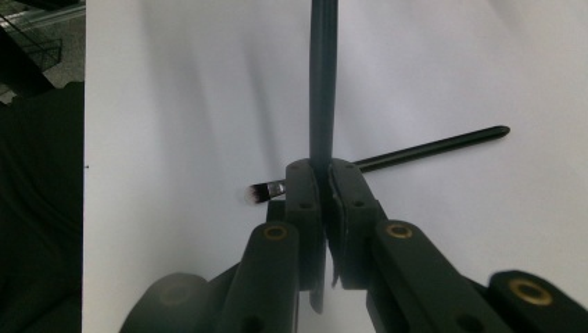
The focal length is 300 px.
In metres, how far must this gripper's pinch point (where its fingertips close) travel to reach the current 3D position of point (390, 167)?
0.076

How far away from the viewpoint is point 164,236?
16.8cm

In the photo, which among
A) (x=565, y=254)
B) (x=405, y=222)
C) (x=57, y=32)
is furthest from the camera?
(x=57, y=32)

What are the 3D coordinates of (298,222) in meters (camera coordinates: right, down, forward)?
(0.001, 0.014, 0.076)

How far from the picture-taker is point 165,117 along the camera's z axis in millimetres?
194

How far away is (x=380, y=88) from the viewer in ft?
0.621

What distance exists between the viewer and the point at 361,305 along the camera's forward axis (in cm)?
15.0

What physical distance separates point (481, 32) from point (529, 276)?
195mm

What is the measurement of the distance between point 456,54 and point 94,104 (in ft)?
0.791

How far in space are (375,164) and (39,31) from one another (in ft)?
5.042

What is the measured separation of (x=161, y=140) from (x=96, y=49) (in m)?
0.096

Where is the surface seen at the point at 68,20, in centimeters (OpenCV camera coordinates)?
(-88.5, -57.4, 117.8)

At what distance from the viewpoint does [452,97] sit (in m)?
0.184

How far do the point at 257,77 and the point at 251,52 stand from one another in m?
0.021

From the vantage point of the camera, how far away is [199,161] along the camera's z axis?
7.14 inches

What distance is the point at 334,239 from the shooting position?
8.1 centimetres

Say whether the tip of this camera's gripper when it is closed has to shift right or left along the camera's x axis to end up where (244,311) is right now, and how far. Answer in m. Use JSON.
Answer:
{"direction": "left", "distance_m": 0.017}

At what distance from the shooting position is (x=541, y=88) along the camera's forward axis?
18.2cm

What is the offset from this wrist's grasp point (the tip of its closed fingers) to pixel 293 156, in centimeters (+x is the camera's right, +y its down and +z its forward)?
(-0.9, -1.2, 6.6)

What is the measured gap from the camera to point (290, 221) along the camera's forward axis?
7.6 centimetres

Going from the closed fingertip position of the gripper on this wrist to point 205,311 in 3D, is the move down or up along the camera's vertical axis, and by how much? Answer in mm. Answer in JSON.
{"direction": "down", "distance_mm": 19}

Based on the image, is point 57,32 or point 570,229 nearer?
point 570,229

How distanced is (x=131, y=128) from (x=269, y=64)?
99mm

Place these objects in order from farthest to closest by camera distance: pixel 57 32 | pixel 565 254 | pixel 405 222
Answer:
pixel 57 32
pixel 565 254
pixel 405 222

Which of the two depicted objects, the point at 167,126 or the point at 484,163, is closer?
the point at 484,163

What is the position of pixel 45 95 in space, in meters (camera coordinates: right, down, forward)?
(-0.275, -0.078, 0.331)
